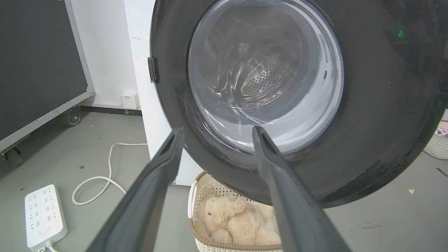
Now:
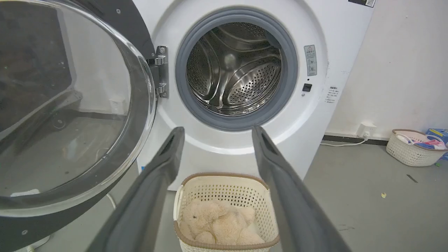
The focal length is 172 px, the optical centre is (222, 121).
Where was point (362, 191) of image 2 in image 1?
[388, 187]
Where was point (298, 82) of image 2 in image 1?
[320, 69]
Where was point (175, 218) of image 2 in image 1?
[189, 215]
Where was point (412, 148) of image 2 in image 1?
[443, 140]
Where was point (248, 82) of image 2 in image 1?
[262, 71]
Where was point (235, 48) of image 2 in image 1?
[248, 35]
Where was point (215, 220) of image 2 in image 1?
[231, 218]
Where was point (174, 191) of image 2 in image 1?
[188, 187]
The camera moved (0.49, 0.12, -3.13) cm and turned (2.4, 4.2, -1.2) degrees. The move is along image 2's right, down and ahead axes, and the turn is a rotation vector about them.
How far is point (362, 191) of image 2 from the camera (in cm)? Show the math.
Match in image 1: (388, 187)
Lens distortion: too large to triangulate
Depth: about 80.5 cm
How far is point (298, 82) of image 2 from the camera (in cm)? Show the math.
Match in image 1: (320, 69)
Lens distortion: small
Without the rotation = (320, 69) rotated by (-2.4, -4.2, 1.2) degrees = (304, 80)
Disparity in x = 304 - 298 = 6 px, too small to triangulate
Depth: about 48.2 cm
